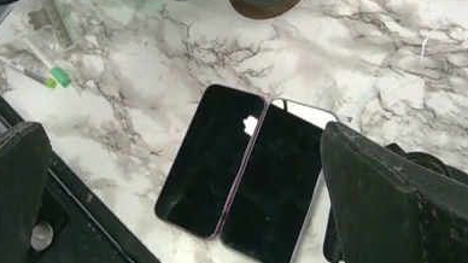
Q1. How much jaw opening does the black phone at (262, 228) require? Tell me briefly.
A1. About 0.067m.

Q2. Can u tell how long the black phone at (262, 228) is
Tell me briefly.
A2. About 0.144m.

Q3. Depth of the black phone at (262, 228) from the viewer? Tell me briefly.
A3. 0.411m.

